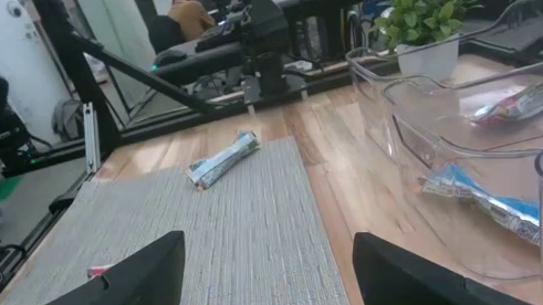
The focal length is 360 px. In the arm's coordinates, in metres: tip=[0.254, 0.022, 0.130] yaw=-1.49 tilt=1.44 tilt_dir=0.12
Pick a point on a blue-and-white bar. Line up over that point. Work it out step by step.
Blue-and-white bar: pixel (478, 198)
Where the gripper would land: below the picture
Gap right in the picture ≈ 0.161 m
Gap up in the picture ≈ 0.165 m
Picture right, in the arm's axes = (cos(yaw), sin(yaw)) = (cos(-1.49), sin(-1.49)) = (0.081, -0.997)
Picture up, in the arm's axes = (-sin(yaw), cos(yaw)) = (0.997, 0.081)
Move = gap right × picture right + gap up × picture up = 0.161 × (0.081, -0.997) + 0.165 × (0.997, 0.081) = (0.178, -0.147) m
Target = tip + move = (0.254, 0.022) + (0.178, -0.147) = (0.432, -0.125) m
Distance to move = √(0.178² + (-0.147)²) = 0.231 m
Lined up already (within 0.02 m)? 0.231 ≥ 0.02, so no
